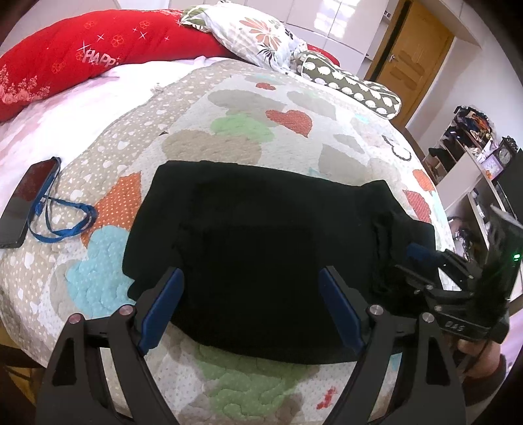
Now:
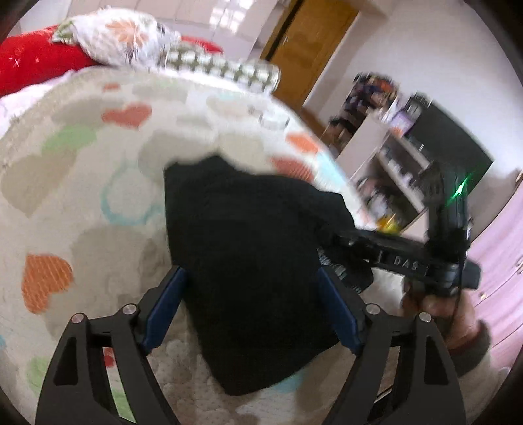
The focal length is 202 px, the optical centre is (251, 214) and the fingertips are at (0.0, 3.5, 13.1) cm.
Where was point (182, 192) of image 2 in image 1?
[360, 207]
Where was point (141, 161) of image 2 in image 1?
[322, 170]
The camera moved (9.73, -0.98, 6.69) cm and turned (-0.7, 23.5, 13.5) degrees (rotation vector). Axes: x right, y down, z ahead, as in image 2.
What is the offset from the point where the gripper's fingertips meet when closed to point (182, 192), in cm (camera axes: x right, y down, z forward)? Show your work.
In image 1: (360, 207)
Lens distortion: too large to triangulate
Depth ≈ 17.8 cm
Right of the camera ≈ -6.4 cm
Down from the camera ≈ -2.1 cm
From the fingertips = (right, down, depth) − fingertips = (-6.4, -2.1, 17.8) − (0.0, 3.5, 13.1) = (-6.4, -5.6, 4.7) cm
Between the fingers? no
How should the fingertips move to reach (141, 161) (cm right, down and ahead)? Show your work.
In image 1: (322, 170)
Lens distortion: too large to triangulate
Depth ≈ 20.4 cm
Right of the camera ≈ -12.8 cm
Down from the camera ≈ -6.1 cm
From the fingertips = (right, down, depth) − fingertips = (-12.8, -6.1, 20.4) − (0.0, 3.5, 13.1) = (-12.8, -9.6, 7.3) cm
Between the fingers? no
